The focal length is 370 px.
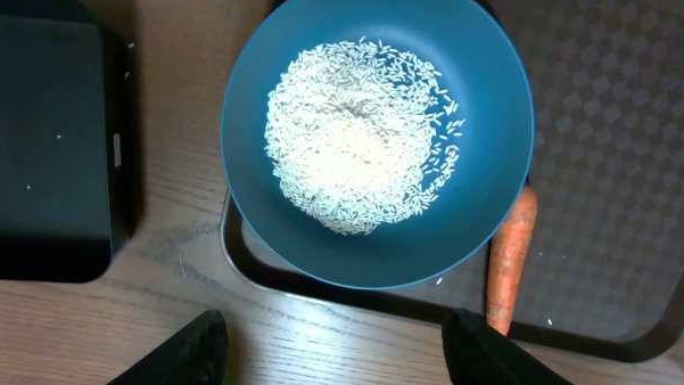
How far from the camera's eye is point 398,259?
27.8 centimetres

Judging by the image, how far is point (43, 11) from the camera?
245 millimetres

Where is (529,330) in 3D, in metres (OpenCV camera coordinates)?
(0.167, 0.123, 0.329)

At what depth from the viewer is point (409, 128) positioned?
11.01 inches

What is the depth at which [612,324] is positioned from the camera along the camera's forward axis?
335mm

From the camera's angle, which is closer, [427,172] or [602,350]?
[427,172]

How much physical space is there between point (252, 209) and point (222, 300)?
0.099 m

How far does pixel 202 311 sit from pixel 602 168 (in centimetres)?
35.0

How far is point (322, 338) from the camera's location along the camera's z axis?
316 millimetres

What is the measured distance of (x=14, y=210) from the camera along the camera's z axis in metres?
0.272

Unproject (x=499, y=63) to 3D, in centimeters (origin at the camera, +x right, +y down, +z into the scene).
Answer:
(10.4, -8.5, 24.6)

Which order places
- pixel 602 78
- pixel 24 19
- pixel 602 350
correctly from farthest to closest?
pixel 602 350
pixel 602 78
pixel 24 19

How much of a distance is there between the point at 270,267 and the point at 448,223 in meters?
0.145

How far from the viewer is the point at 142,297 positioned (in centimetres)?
29.6

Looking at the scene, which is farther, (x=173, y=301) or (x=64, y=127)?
(x=173, y=301)

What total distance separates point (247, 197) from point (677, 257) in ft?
1.219

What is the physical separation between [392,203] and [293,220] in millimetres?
78

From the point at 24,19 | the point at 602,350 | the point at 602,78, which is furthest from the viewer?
the point at 602,350

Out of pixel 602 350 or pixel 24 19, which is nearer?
pixel 24 19

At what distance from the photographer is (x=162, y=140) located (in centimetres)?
27.2

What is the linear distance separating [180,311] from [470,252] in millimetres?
234

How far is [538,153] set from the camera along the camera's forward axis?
297 millimetres

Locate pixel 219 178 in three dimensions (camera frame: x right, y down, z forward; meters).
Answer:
(-0.094, -0.011, 0.281)
